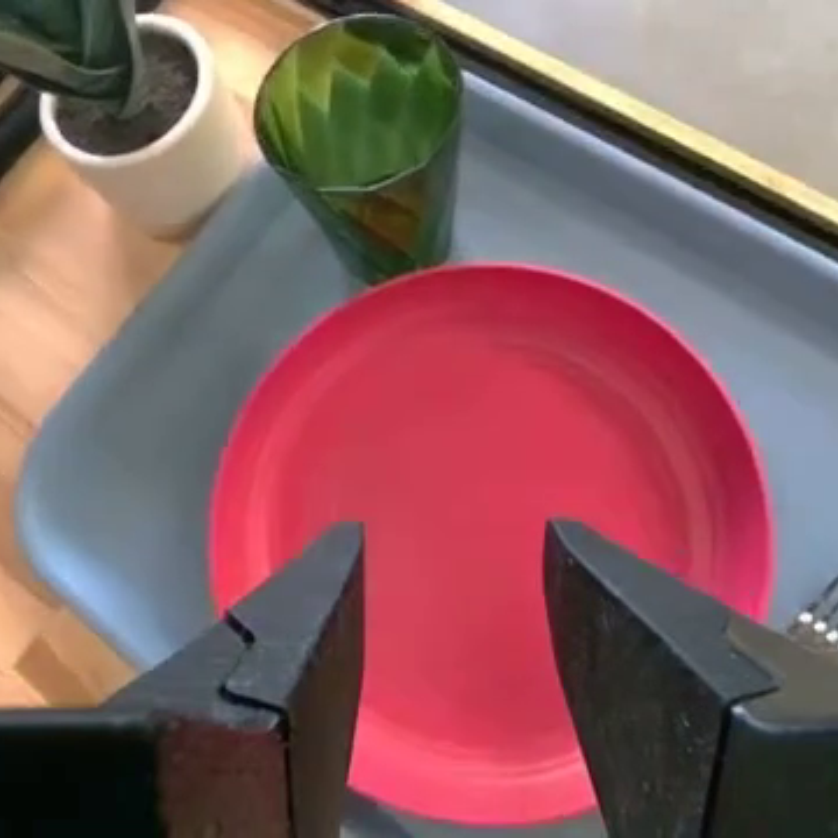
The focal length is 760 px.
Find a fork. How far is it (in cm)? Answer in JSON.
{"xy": [829, 629], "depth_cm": 33.9}
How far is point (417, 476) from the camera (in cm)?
37.9
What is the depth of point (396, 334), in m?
0.388
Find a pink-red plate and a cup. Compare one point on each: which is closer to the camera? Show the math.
Pink-red plate: pixel (487, 403), depth ≈ 38.3 cm
Cup: pixel (364, 84), depth ≈ 34.3 cm
Compare the depths: 34.3 < 38.3
Answer: cup
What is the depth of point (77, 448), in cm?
40.7
